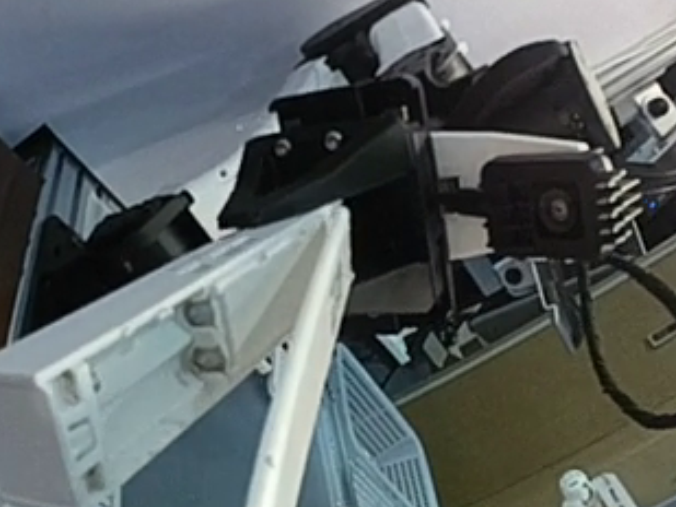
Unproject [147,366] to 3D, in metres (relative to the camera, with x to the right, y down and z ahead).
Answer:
(-0.038, 0.023, 0.143)

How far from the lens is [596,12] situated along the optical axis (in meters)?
0.734

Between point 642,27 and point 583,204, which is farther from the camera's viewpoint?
point 642,27

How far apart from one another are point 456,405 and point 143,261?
9.320 feet

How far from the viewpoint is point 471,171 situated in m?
0.284

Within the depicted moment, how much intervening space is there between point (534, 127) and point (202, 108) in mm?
467

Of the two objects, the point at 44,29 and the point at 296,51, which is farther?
the point at 296,51

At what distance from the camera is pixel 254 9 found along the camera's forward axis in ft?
2.183

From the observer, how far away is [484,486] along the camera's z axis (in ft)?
9.335

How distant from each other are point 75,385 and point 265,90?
0.631 meters

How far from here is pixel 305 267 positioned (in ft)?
0.683

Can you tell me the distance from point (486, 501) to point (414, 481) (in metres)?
1.613

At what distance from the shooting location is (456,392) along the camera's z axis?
3262mm

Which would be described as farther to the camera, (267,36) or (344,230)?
(267,36)

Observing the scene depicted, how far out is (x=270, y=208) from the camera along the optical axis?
22.0 centimetres

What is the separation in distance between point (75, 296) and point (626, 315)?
2.869 m

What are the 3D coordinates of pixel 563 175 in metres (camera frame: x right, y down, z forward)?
(0.075, -0.025, 0.236)

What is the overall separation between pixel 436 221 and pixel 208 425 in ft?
1.660

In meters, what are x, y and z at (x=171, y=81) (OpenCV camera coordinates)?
(-0.162, -0.169, 0.697)

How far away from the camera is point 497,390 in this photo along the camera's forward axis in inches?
124.10

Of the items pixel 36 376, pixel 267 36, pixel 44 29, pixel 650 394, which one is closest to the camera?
pixel 36 376

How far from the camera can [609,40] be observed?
75.8 cm

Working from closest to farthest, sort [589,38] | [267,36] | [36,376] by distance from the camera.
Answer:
1. [36,376]
2. [267,36]
3. [589,38]
